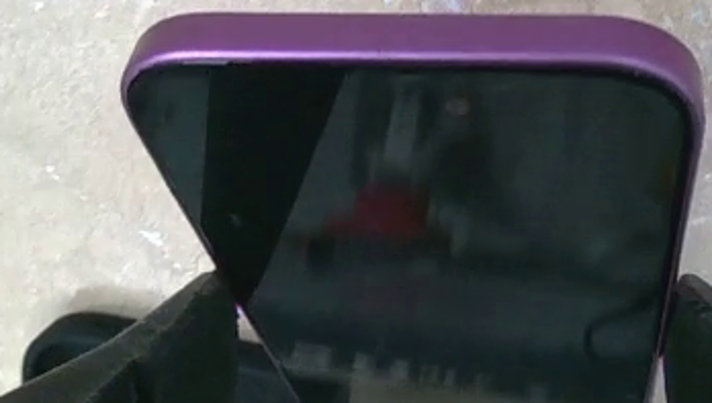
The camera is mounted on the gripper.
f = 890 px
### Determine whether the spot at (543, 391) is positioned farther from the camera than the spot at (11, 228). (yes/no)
No.

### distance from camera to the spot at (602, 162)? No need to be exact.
10 cm from the camera.

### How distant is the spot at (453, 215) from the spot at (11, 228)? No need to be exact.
It comes to 15 cm.

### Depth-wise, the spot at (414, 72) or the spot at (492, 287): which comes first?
The spot at (414, 72).

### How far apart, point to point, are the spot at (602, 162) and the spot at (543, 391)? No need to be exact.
~7 cm

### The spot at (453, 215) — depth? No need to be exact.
Roughly 11 cm from the viewpoint.

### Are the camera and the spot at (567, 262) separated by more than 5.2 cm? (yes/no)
Yes.

